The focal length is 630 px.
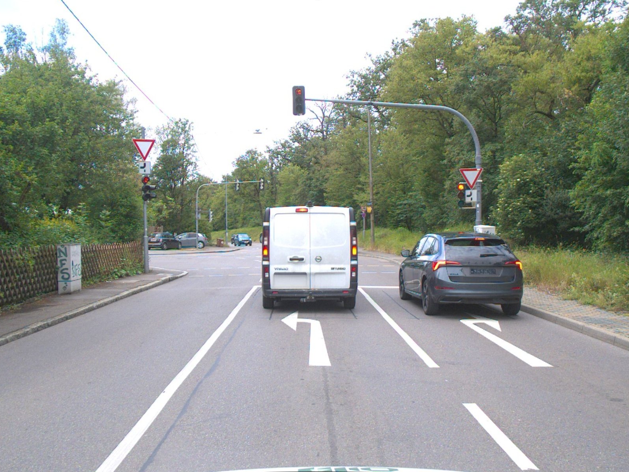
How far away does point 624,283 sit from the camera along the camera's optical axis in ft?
37.7

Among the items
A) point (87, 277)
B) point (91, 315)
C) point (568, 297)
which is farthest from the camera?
point (87, 277)

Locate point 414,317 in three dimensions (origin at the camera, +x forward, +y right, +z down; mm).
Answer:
(11273, 1770, 1373)

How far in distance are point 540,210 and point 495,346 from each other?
62.3 feet

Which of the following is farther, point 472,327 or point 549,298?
point 549,298

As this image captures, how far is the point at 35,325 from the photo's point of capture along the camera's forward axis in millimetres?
10191

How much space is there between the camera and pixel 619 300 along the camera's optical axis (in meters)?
11.4

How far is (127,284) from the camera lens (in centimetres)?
1768

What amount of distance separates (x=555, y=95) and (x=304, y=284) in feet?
67.3

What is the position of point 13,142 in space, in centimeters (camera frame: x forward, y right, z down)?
(1350, -639, -190)

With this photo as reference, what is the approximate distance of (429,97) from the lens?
37984 mm

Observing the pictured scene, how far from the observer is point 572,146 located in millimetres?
25352

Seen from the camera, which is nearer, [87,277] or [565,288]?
[565,288]

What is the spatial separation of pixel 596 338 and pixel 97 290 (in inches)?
459

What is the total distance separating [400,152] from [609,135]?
29.9 meters

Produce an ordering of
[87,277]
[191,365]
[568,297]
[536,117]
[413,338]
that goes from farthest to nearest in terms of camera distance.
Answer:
[536,117] → [87,277] → [568,297] → [413,338] → [191,365]

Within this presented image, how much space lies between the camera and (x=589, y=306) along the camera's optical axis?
11.7 metres

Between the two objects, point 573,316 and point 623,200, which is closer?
point 573,316

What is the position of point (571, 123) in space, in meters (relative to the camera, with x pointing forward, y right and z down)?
(25.53, 10.37, -4.30)

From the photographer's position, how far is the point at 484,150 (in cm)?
2983

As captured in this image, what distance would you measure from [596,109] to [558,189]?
5.28 meters

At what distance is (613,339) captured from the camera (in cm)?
880

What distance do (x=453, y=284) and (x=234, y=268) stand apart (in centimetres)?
1680
